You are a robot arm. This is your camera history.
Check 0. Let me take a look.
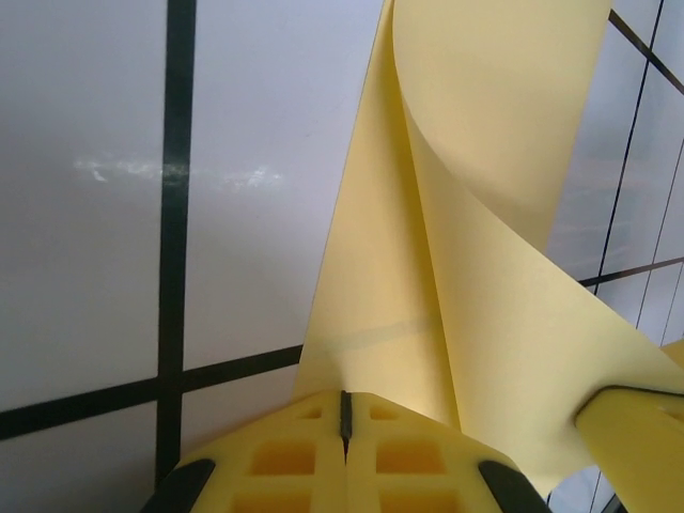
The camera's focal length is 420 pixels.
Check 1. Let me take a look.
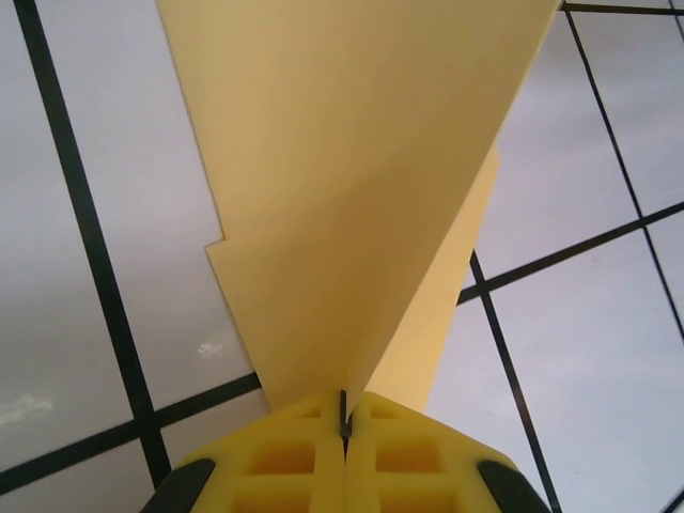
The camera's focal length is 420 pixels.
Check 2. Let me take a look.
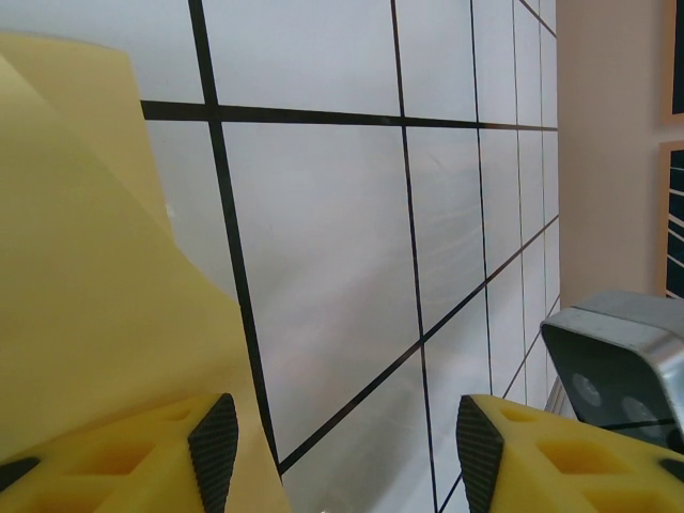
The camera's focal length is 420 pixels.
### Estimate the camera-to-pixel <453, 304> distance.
9.2 in.

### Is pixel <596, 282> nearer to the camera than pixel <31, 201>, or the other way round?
Pixel <31, 201>.

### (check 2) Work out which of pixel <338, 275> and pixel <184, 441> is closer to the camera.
Pixel <184, 441>.

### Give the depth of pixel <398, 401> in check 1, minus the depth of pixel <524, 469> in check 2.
2.0 in.

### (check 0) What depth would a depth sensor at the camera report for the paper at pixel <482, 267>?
3.4 in.

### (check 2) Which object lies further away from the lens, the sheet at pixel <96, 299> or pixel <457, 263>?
Pixel <457, 263>.

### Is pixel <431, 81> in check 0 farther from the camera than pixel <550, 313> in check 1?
No.

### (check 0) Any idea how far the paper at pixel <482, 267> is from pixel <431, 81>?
1.6 in.

